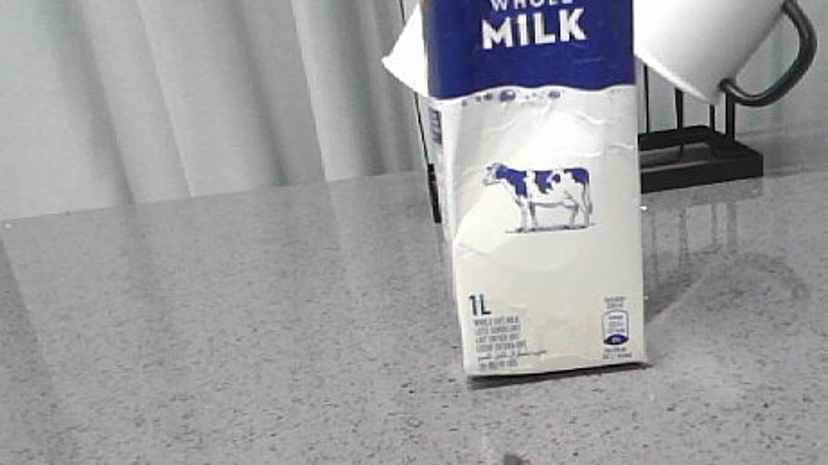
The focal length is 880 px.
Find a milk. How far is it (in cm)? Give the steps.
Pixel: (532, 162)
Edges: (441, 163), (639, 156)
Span in pixels = √((639 - 441)² + (163 - 156)²) = 198 px
Physical span ≈ 7.2 cm
Distance = focal length × physical span / span in pixels = 880 × 7.2 / 198 = 32.0 cm
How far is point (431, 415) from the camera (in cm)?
33.9
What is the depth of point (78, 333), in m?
0.478
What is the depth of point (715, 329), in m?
0.382
